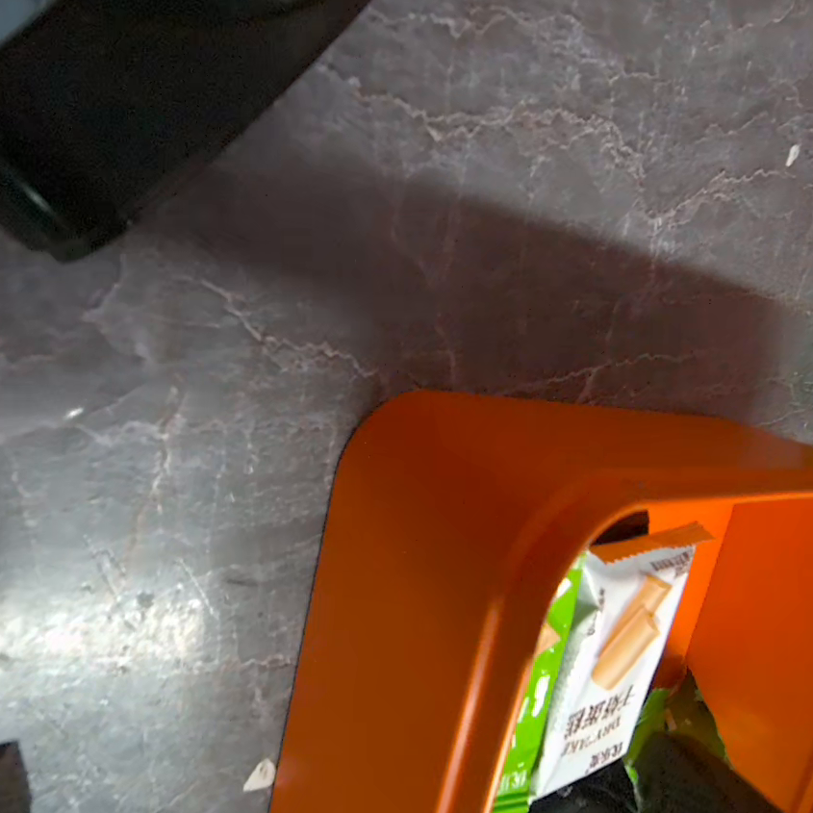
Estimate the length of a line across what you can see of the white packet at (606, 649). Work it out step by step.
Actual size ≈ 7.2 cm
Edges: (549, 792), (653, 534)
Apparent size = sqrt((653 - 549)^2 + (792 - 534)^2) = 278 px
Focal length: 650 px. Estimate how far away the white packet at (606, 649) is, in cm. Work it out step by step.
Depth = focal length * actual size / apparent size = 650 * 7.2 / 278 = 16.8 cm
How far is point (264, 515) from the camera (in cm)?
14.4
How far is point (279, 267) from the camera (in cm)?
13.0
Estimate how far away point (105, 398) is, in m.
0.119
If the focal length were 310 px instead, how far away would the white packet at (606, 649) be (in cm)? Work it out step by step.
Depth = focal length * actual size / apparent size = 310 * 7.2 / 278 = 8.0 cm
